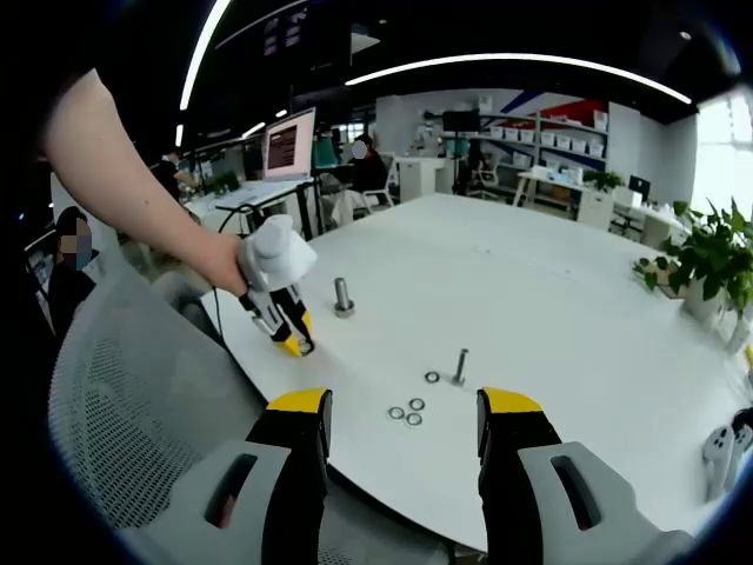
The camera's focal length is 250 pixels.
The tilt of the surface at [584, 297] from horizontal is 0 deg.
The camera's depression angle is 31 deg.
